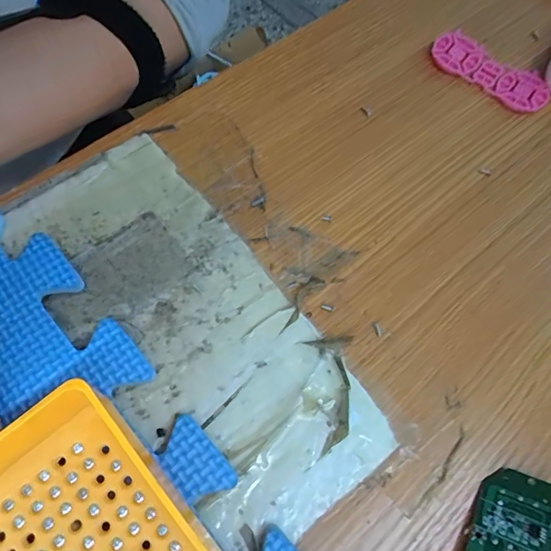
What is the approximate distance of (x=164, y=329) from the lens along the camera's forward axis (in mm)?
209

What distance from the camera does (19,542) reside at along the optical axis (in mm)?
157

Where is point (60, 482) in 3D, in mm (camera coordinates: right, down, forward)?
(-78, 75, 164)

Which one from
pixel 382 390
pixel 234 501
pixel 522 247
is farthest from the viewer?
pixel 522 247

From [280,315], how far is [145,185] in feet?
0.323

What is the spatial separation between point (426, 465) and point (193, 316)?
12.1 centimetres

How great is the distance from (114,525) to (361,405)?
10.8cm

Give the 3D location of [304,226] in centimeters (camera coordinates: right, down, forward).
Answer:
(1.5, -2.6, 23.6)

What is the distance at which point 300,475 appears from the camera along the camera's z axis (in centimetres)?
18.9

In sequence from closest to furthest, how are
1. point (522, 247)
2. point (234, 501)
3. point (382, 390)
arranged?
1. point (234, 501)
2. point (382, 390)
3. point (522, 247)

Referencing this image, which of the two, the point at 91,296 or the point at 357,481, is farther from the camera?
the point at 91,296

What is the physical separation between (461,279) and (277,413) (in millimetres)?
114

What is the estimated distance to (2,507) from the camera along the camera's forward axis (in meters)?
0.160

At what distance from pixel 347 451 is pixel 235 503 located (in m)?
0.051

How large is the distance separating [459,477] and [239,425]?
95 mm

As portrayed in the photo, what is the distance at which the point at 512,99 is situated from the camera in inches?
10.93

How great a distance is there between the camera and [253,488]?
7.30 inches

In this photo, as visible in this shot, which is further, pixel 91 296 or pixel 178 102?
pixel 178 102

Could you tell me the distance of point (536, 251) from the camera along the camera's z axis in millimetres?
242

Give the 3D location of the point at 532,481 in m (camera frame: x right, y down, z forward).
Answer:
(0.106, 0.085, 0.191)

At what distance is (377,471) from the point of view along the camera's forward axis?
19.3cm

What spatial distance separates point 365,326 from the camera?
0.218 metres

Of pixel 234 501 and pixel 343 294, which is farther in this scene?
pixel 343 294
